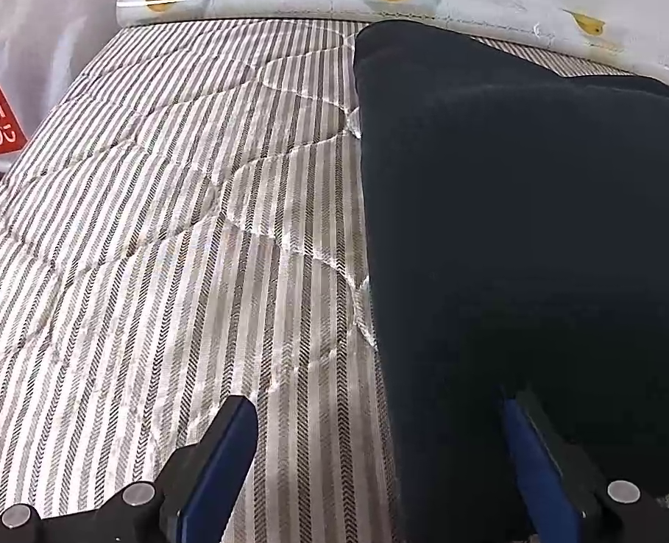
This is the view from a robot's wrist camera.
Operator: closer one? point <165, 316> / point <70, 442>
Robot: point <70, 442>
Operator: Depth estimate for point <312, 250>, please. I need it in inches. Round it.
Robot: 9
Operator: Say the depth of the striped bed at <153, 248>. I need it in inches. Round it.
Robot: 9
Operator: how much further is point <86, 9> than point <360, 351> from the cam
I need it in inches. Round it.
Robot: 8
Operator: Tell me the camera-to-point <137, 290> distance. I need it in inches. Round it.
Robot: 8
